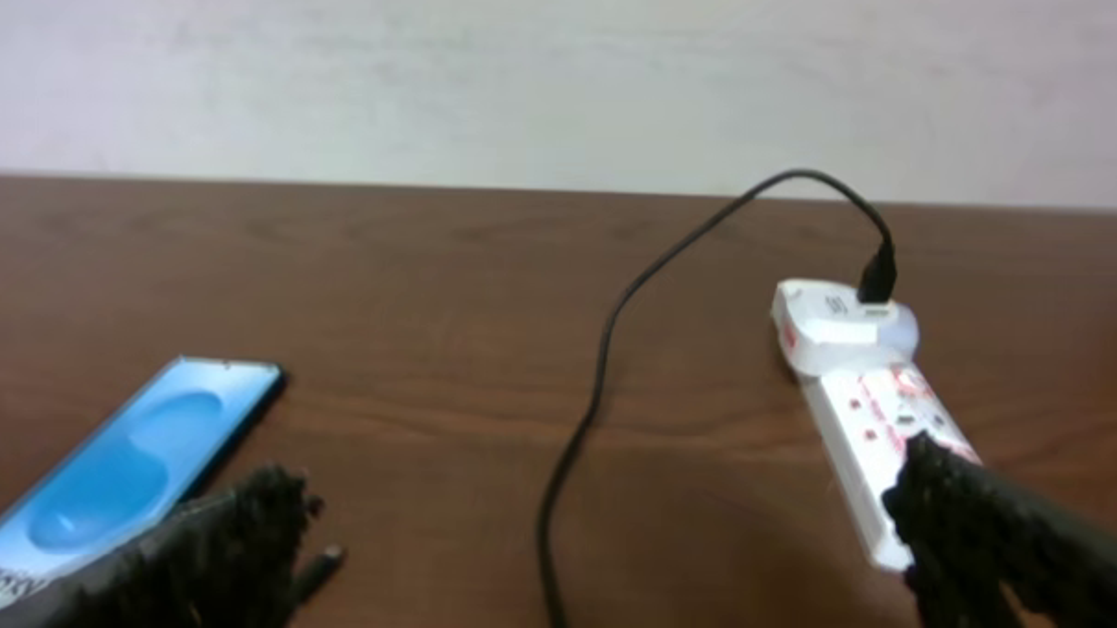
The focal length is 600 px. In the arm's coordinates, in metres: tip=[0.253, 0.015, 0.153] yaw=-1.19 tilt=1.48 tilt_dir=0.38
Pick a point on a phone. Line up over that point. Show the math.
Phone: pixel (144, 460)
Going straight down, the gripper lands: below the picture
Offset right in the picture ≈ -0.220 m
Offset up in the picture ≈ 0.152 m
Picture right, in the arm's axes = (cos(yaw), sin(yaw)) = (cos(-1.19), sin(-1.19)) = (0.372, -0.928)
Picture up, in the arm's axes = (-sin(yaw), cos(yaw)) = (0.928, 0.372)
Move = offset right × picture right + offset up × picture up = -0.220 × (0.372, -0.928) + 0.152 × (0.928, 0.372) = (0.059, 0.261) m
Goal = tip + move = (0.253, 0.015) + (0.059, 0.261) = (0.312, 0.276) m
Distance to move = √(0.059² + 0.261²) = 0.268 m
Lined up already (within 0.02 m)? 0.268 ≥ 0.02, so no
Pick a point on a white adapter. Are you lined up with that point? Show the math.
White adapter: pixel (850, 340)
Going straight down, the gripper lands: below the picture
Offset right in the picture ≈ 0.148 m
Offset up in the picture ≈ 0.209 m
Picture right, in the arm's axes = (cos(yaw), sin(yaw)) = (cos(-1.19), sin(-1.19)) = (0.372, -0.928)
Picture up, in the arm's axes = (-sin(yaw), cos(yaw)) = (0.928, 0.372)
Move = offset right × picture right + offset up × picture up = 0.148 × (0.372, -0.928) + 0.209 × (0.928, 0.372) = (0.249, -0.060) m
Goal = tip + move = (0.253, 0.015) + (0.249, -0.060) = (0.502, -0.045) m
Distance to move = √(0.249² + (-0.060)²) = 0.256 m
Lined up (within 0.02 m)? 0.256 ≥ 0.02, so no
